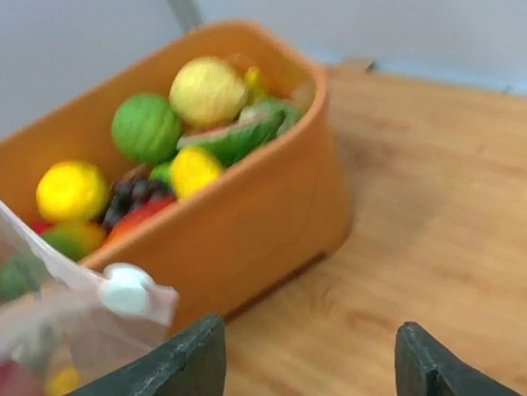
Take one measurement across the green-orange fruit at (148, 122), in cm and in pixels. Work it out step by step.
Real size ~ 7.4 cm
Opposite edges: (134, 160), (159, 96)
Apparent size = sqrt((159 - 134)**2 + (160 - 96)**2) = 69 px
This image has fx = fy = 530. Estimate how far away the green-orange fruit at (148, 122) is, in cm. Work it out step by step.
Depth = focal length * real size / apparent size = 530 * 7.4 / 69 = 56.8 cm
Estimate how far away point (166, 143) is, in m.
0.562
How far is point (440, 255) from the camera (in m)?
0.511
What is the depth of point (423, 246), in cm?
52.3
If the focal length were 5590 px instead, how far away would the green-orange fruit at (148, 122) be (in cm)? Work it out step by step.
Depth = focal length * real size / apparent size = 5590 * 7.4 / 69 = 599.5 cm
